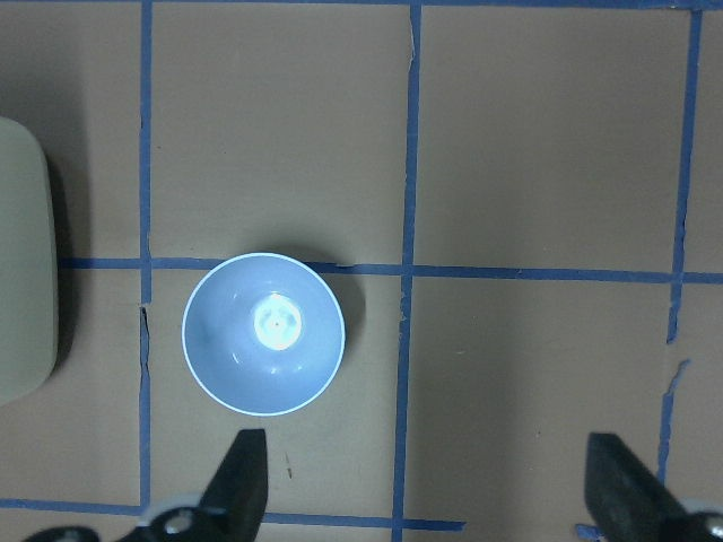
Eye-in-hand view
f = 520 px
I want to know how far the point at (x=603, y=55) is from the camera. Give it in mm. A rough figure will do. Write numbers in words. Four hundred fifty-seven millimetres
The point at (x=17, y=211) nearer to the lens than the point at (x=615, y=501)? True or false? False
Compute the depth of the point at (x=548, y=429) in camera coordinates. Give it in mm. A rough figure will do. Write numbers in words. Four hundred eighty-six millimetres
Is the point at (x=602, y=269) out past 300 millimetres from the camera? True or false? True
What's the camera's distance to the point at (x=157, y=317)? Give it in mm. A rough figure will do. Write numbers in words. Four hundred ninety-six millimetres
At what distance from the camera does the point at (x=163, y=361) appear? Give it in mm. A rough figure will do. Write numbers in words. Four hundred ninety-nine millimetres
